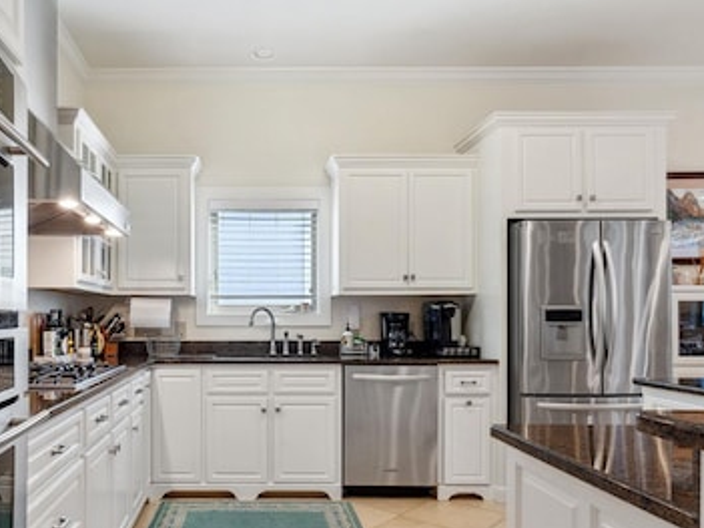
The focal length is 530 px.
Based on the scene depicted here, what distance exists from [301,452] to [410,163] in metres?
2.12

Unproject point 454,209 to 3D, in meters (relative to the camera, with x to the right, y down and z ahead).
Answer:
(0.66, -0.35, 4.00)

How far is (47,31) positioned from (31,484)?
5.63 ft

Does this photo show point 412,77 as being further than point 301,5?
Yes

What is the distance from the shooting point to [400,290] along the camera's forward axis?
390cm

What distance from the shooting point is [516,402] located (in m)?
3.59

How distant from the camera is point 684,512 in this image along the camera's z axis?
2.76ft

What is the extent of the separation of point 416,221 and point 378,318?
2.59 ft

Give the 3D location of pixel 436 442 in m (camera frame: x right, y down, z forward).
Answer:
(0.53, 1.19, 3.57)

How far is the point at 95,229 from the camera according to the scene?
8.27 feet

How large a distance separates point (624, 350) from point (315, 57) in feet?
9.21

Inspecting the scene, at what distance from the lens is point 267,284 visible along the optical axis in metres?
4.12

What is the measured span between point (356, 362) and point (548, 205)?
1577 millimetres

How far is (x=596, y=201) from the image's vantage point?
3.87 meters

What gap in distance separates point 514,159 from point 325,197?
1.31 metres

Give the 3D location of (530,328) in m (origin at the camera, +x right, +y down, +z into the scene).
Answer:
(1.06, 0.42, 3.58)

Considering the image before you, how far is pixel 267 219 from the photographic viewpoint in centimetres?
417

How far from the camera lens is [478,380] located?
3659mm

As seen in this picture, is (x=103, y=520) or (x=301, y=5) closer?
(x=103, y=520)

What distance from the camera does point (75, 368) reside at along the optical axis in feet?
7.07

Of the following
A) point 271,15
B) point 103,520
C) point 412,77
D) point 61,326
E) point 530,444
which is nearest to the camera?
point 530,444

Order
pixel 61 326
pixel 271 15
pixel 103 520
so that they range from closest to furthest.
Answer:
1. pixel 103 520
2. pixel 61 326
3. pixel 271 15

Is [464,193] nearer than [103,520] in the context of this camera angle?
No
